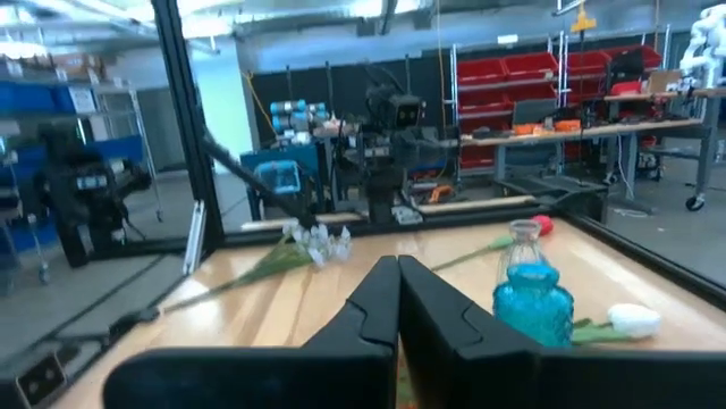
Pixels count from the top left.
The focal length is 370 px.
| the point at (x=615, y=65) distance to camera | 4.18 m |
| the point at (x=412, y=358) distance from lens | 0.08 m |
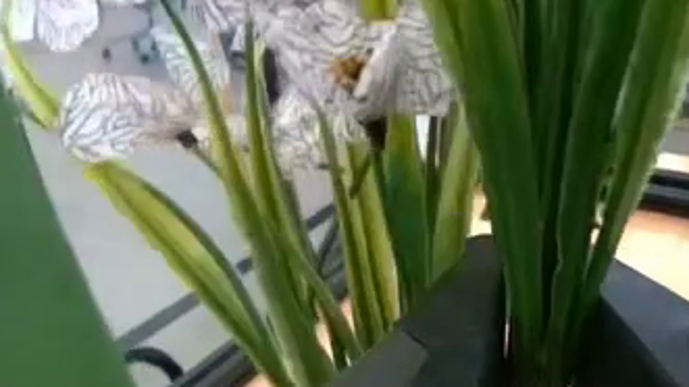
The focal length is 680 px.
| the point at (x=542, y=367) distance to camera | 0.09 m |
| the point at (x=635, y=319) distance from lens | 0.07 m |
